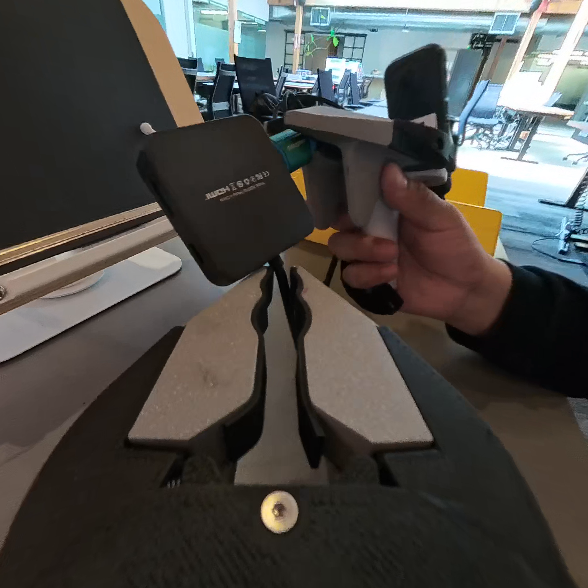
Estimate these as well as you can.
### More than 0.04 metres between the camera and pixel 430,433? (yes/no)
yes

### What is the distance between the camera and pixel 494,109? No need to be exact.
495 centimetres

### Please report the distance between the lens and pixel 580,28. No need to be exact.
502 centimetres

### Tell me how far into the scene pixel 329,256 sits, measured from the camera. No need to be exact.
45 centimetres

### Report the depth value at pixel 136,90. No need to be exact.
29 centimetres

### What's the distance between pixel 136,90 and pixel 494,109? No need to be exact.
630 centimetres

